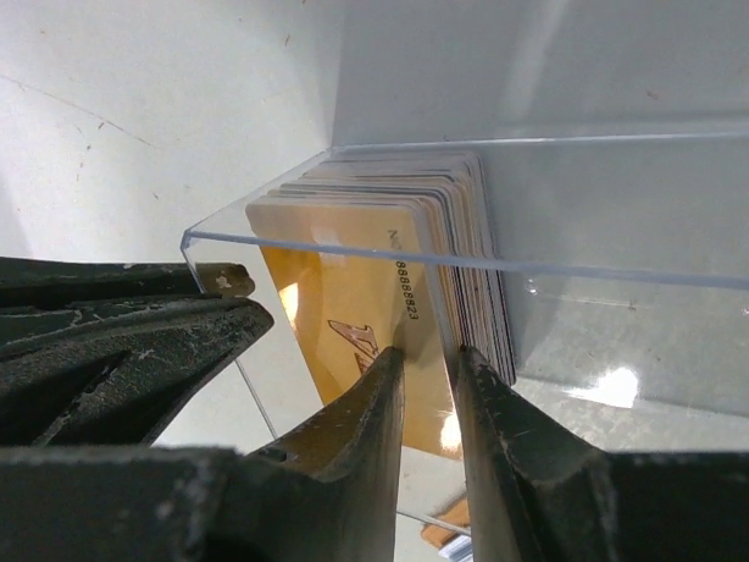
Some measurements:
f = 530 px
Q: Would you need to slide right to line up with the gold credit card at 354,298?
A: no
Q: In this picture, how far from the camera is the gold credit card at 354,298? Tell me briefly.
A: Close to 141 millimeters.
